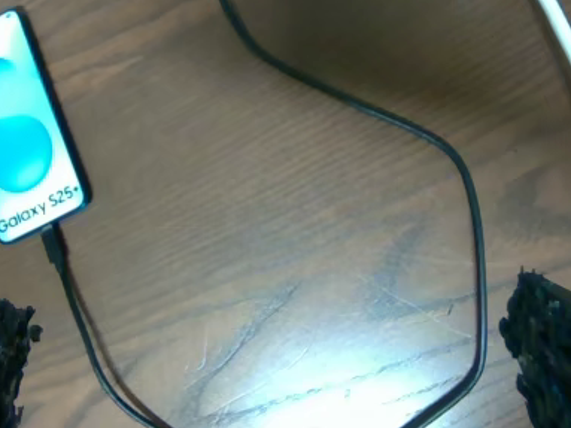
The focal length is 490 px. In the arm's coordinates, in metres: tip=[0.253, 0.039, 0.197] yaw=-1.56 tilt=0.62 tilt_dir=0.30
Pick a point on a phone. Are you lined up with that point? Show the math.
Phone: at (27, 167)
Spot straight below the gripper: (319, 269)
Error right in the image ≈ -0.196 m
Error up in the image ≈ 0.065 m
Image right, in the arm's axes = (cos(yaw), sin(yaw)) = (cos(-1.56), sin(-1.56)) = (0.011, -1.000)
Image up, in the arm's axes = (-sin(yaw), cos(yaw)) = (1.000, 0.011)
Move = error right · image right + error up · image up = -0.196 · (0.011, -1.000) + 0.065 · (1.000, 0.011) = (0.063, 0.197) m
Goal = tip + move = (0.253, 0.039) + (0.063, 0.197) = (0.316, 0.236) m
Length of the move = √(0.063² + 0.197²) = 0.207 m
Lined up (within 0.02 m)? 0.207 ≥ 0.02, so no
